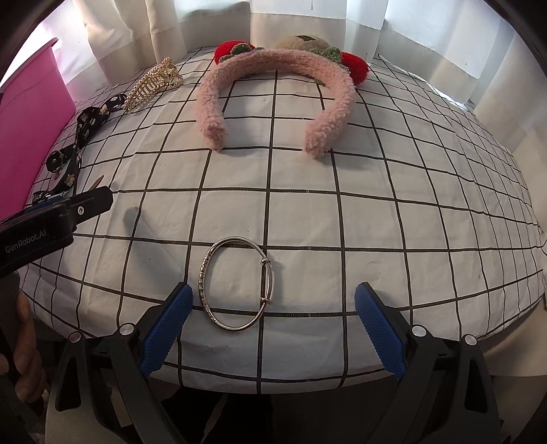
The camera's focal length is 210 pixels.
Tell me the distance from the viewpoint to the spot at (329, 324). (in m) Roughly 0.107 m.
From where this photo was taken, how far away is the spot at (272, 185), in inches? It's 5.5 in away.
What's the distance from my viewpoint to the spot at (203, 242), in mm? The camera is 125 mm from the spot at (203, 242).
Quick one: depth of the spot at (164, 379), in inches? I'd say 3.6 in.
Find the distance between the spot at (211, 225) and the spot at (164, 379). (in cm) Roughly 10.5 cm.
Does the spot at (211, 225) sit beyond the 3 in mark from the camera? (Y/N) Y
